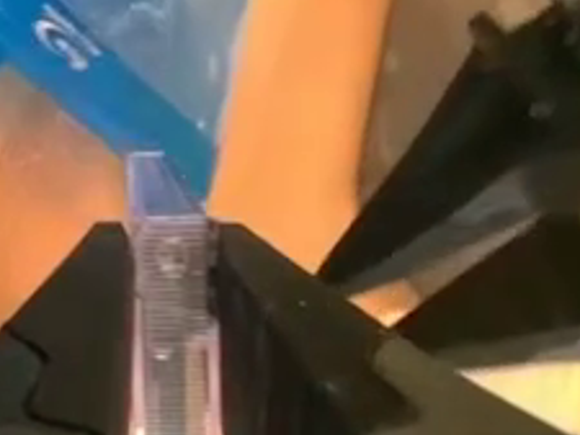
As seen in the photo, which lies farther from the camera: the point at [570, 351] or the point at [253, 91]? Reply in plain English.
the point at [253, 91]

Along the viewing direction, how far away is the point at [106, 204] (cm)? Reply in plain English.
Looks like 24.1 centimeters.

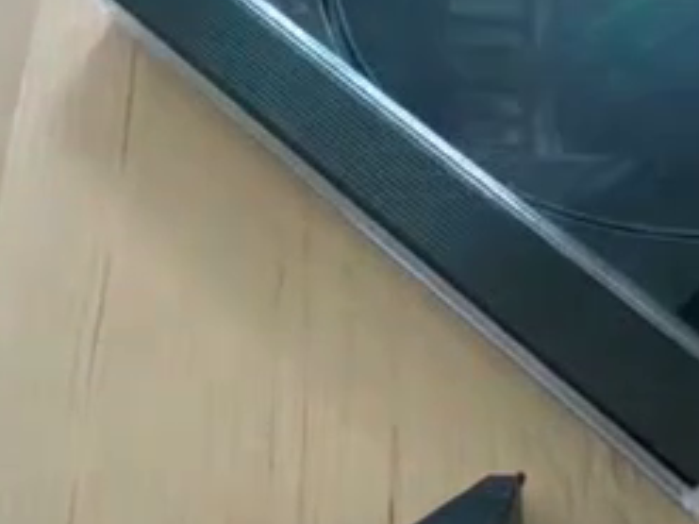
As seen in the photo, which lies farther from the camera: the point at [360, 24] or the point at [612, 174]? Reply in plain English.
the point at [360, 24]

Along the viewing direction, how far away is the point at [21, 267] (cm)? Reply in plain English.
Looks like 13.6 centimeters.

